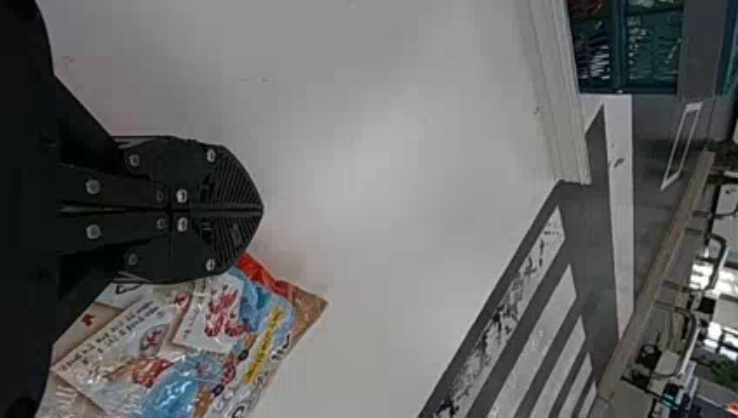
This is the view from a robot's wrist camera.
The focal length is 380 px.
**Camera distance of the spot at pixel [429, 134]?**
approximately 0.33 m

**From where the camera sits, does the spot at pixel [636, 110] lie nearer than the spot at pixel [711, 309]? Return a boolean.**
true

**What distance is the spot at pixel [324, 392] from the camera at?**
approximately 0.31 m

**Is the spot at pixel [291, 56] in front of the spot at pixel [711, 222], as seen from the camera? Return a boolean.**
true

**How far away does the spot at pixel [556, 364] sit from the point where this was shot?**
approximately 3.46 m

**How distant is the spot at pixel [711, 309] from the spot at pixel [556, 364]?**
approximately 10.00 m

